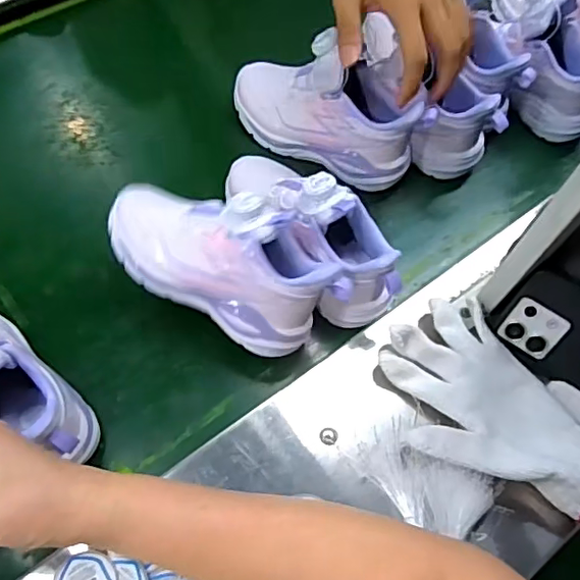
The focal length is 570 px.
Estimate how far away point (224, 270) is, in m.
0.45
